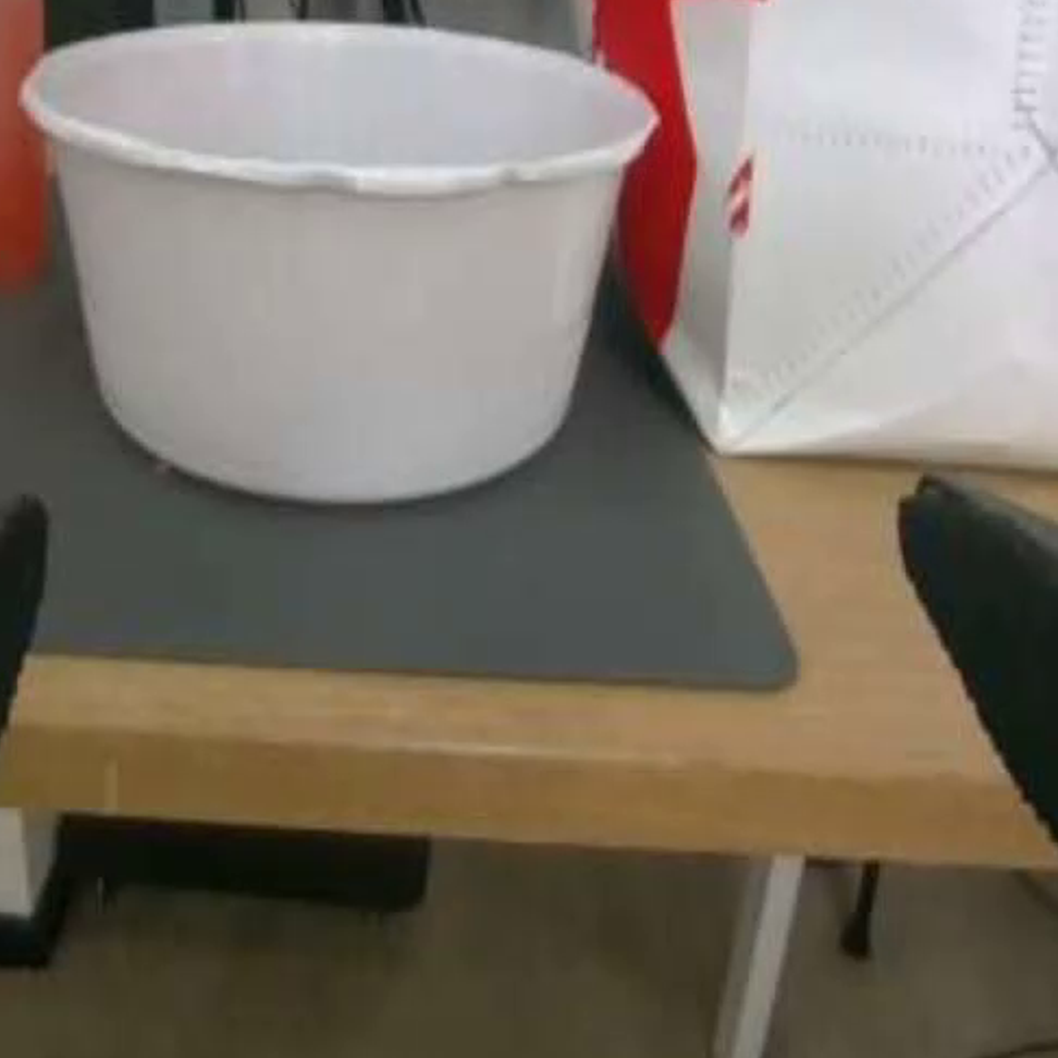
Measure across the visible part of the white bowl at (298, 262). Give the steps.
Real size: about 18.1 cm
Opposite edges: (75, 262), (601, 262)
Size in pixels = 601 - 75 = 526 px
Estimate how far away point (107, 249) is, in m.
0.347
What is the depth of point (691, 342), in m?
0.425
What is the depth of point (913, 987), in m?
1.251
